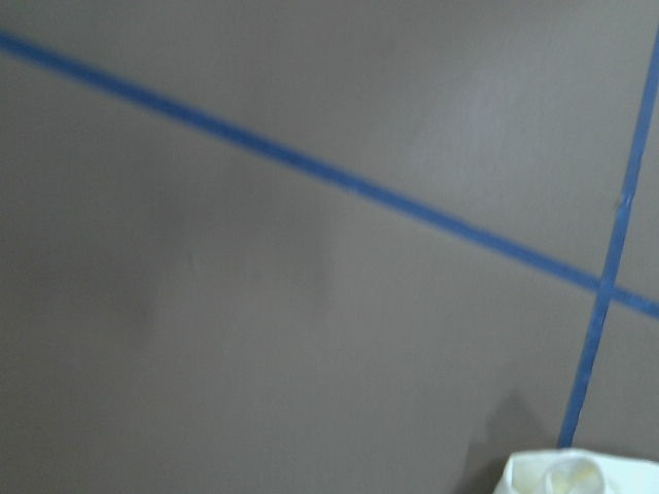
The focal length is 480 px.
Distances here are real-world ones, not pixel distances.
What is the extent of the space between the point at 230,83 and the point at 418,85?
0.105 meters

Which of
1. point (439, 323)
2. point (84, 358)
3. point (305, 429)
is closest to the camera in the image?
point (84, 358)

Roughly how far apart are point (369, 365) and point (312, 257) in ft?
0.221

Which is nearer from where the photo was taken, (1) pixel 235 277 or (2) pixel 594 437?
(1) pixel 235 277

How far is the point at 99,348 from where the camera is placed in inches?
9.08

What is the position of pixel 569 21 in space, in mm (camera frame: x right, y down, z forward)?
(150, -144, 299)

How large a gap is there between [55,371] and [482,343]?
8.87 inches

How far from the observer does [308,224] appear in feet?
0.840

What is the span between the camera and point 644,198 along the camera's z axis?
12.01 inches

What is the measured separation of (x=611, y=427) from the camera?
29.4 centimetres

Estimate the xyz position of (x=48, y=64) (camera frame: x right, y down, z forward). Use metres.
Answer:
(-0.140, -0.092, 0.237)

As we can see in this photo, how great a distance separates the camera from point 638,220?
303 millimetres

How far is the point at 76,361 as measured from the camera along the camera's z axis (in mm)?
228

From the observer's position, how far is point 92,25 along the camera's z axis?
24.0 centimetres

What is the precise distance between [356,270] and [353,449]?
9.7cm

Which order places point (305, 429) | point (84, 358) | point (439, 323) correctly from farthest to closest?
point (439, 323) → point (305, 429) → point (84, 358)

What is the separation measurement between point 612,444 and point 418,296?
15.7cm

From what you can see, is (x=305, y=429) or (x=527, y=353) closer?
(x=305, y=429)

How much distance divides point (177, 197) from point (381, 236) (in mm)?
110

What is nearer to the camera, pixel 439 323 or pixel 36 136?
pixel 36 136

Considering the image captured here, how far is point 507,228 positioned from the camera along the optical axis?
280mm

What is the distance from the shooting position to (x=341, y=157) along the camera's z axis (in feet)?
0.857

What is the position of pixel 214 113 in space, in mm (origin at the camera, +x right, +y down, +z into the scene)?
(-60, -71, 250)
